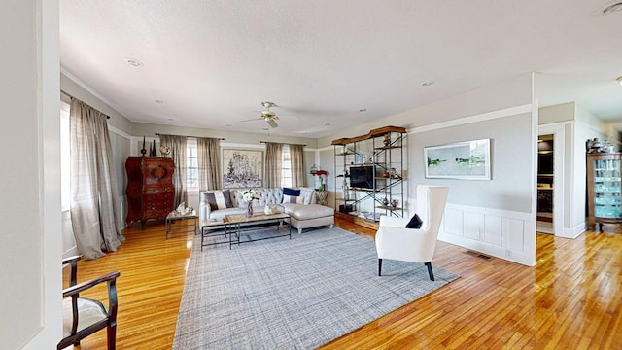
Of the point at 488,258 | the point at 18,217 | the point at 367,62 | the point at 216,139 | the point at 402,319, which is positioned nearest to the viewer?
the point at 18,217

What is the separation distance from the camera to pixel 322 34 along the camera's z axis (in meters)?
2.03

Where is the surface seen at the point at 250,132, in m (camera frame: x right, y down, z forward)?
(-1.85, -1.29, 6.61)

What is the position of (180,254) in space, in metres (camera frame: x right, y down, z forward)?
(-2.03, 1.23, 3.37)

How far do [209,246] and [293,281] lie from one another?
76.1 inches

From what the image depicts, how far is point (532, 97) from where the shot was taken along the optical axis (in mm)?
2869

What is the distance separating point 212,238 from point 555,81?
602 centimetres

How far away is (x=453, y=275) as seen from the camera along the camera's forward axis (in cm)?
266

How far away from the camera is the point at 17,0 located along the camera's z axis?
461 mm

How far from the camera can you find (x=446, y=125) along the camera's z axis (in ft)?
12.6

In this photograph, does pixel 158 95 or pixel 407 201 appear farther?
pixel 407 201

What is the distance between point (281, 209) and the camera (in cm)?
509

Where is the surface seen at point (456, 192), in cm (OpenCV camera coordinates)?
(252, 31, 376)

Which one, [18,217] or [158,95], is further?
[158,95]

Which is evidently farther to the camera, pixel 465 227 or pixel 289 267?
pixel 465 227

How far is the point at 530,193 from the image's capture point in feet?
9.58

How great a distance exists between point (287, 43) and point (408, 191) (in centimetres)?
371

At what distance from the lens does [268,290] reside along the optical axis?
238cm

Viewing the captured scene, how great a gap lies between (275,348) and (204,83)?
128 inches

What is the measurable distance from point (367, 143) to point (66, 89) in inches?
219

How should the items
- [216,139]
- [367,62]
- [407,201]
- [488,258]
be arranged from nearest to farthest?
1. [367,62]
2. [488,258]
3. [407,201]
4. [216,139]

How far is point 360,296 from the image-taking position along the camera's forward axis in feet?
7.37

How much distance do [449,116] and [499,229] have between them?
197 centimetres
